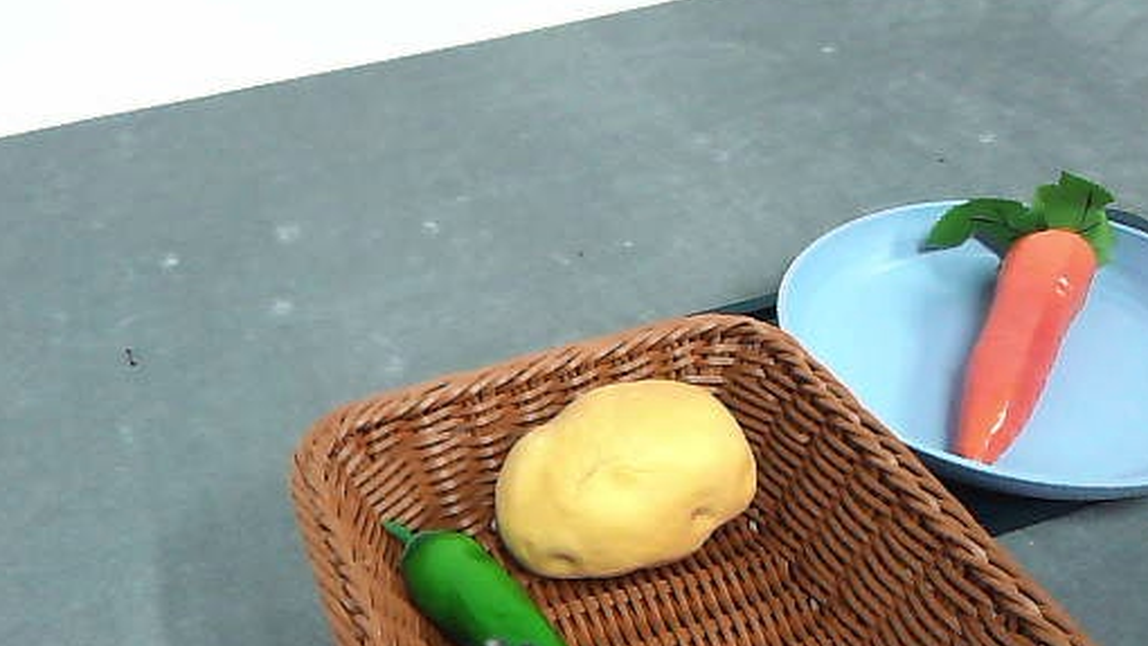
How wide is the potato, so I know how far to open the claw?
(A) 8.8 centimeters (B) 16.9 centimeters
Answer: (A) 8.8 centimeters
Which is closest to the camera between the potato and the carrot?
(A) the carrot (B) the potato
Answer: (B) the potato
What's the range from the camera to the green pepper?
(A) 33.0 centimeters (B) 22.7 centimeters
Answer: (A) 33.0 centimeters
How far is the green pepper seen at (476, 602) located from the carrot seen at (1056, 241)?
(A) 21.2 centimeters (B) 31.9 centimeters
Answer: (B) 31.9 centimeters
